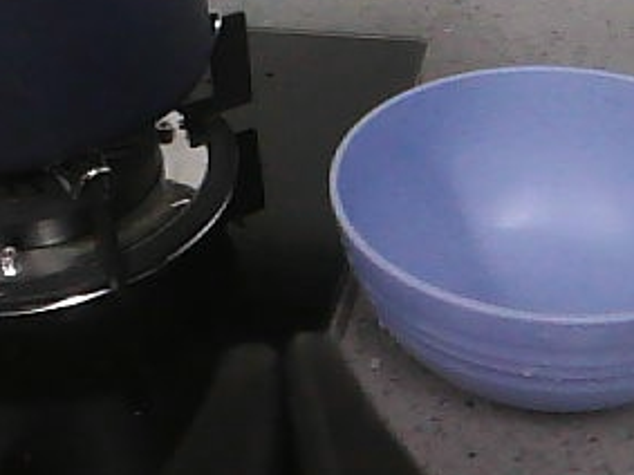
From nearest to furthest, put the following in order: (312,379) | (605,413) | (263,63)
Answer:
(312,379) → (605,413) → (263,63)

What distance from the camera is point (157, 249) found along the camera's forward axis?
45.4cm

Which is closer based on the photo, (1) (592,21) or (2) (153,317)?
(2) (153,317)

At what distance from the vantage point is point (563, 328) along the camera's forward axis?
317 millimetres

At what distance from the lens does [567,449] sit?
0.37 meters

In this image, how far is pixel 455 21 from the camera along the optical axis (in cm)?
62.2

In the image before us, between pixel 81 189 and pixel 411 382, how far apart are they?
14.4 cm

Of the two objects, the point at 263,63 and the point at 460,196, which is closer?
the point at 460,196

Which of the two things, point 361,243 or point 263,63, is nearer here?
point 361,243

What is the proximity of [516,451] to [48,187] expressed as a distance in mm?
205

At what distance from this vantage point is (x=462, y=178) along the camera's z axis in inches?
17.45

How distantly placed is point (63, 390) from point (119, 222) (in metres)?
0.09

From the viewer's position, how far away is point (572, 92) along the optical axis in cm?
43.2

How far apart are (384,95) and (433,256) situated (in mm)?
147

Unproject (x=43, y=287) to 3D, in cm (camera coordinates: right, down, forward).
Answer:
(-10.8, 2.0, 43.7)

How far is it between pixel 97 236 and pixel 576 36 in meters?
0.30

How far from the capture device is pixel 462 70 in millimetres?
578

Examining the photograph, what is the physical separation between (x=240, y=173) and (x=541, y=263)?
0.15m

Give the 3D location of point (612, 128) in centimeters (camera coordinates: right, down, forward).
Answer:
(11.5, -4.2, 42.7)

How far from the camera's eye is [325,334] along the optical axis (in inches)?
16.61

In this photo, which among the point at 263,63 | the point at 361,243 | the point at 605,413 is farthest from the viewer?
the point at 263,63

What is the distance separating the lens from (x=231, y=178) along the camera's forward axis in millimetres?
493

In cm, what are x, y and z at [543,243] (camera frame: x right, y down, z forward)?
(8.9, 0.2, 43.9)
